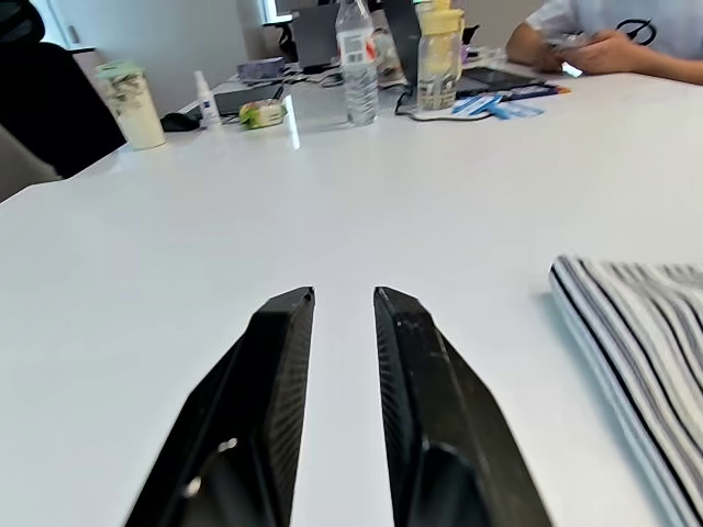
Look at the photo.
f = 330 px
Q: Could you estimate how far the point at (492,94) is from the camera?
A: 31.3 cm
B: 14.8 cm
C: 138.9 cm
D: 65.9 cm
A: D
Q: Could you estimate how far the point at (647,421) is from the camera?
A: 4.2 cm
B: 28.4 cm
C: 8.0 cm
D: 15.1 cm
A: D
Q: Could you estimate how far the point at (442,368) is from the camera?
A: 1.0 cm
B: 3.4 cm
C: 6.2 cm
D: 1.9 cm
A: C
